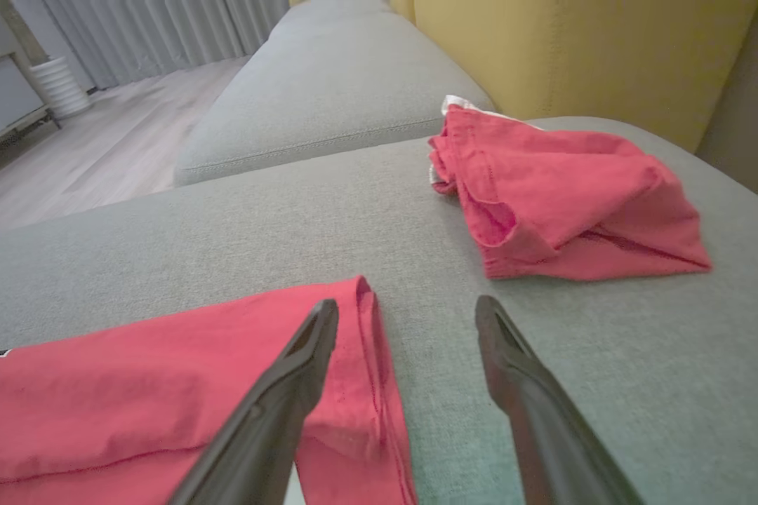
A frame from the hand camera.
Q1. What's the red cloth at <580, 212>'s width, in cm?
A1. Approximately 15.3cm

Q2. What is the distance between the camera and the red cloth at <580, 212>, in cm?
A2. Approximately 18.2cm

Q3. Not the pixel distance, the real one: how far is the white ribbed cylinder at <52, 72> from the yellow backrest at <623, 60>, in cm?
A3. Approximately 352.8cm

Q4. Who's farther from the camera here, the white ribbed cylinder or the yellow backrest at <623, 60>?
A4. The white ribbed cylinder

